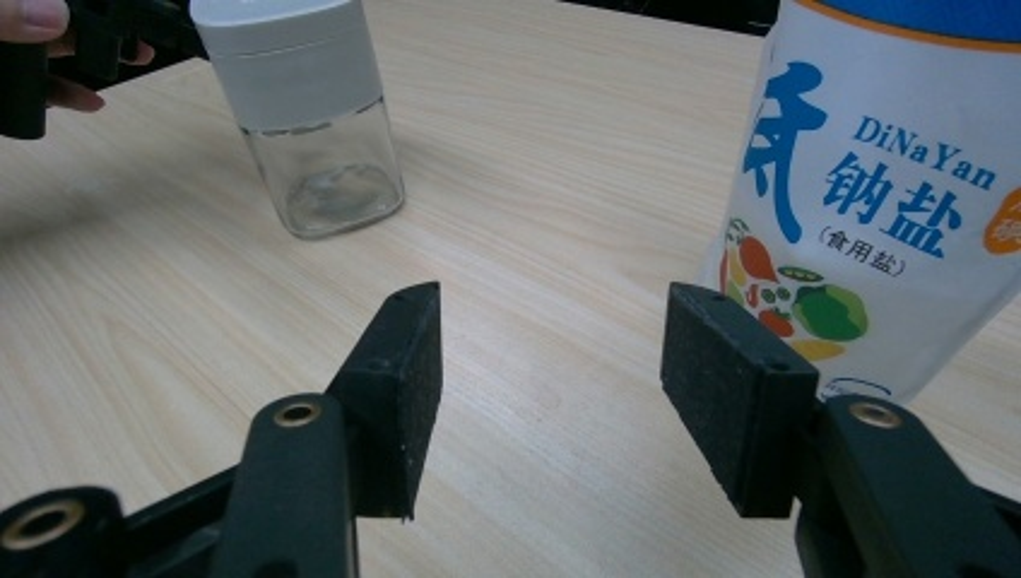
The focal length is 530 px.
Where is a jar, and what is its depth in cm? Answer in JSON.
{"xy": [316, 121], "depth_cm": 25.3}
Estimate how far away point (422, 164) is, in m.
0.344
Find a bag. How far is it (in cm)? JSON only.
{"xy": [880, 203], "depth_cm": 12.4}
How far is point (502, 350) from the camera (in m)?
0.230
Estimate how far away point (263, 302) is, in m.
0.258
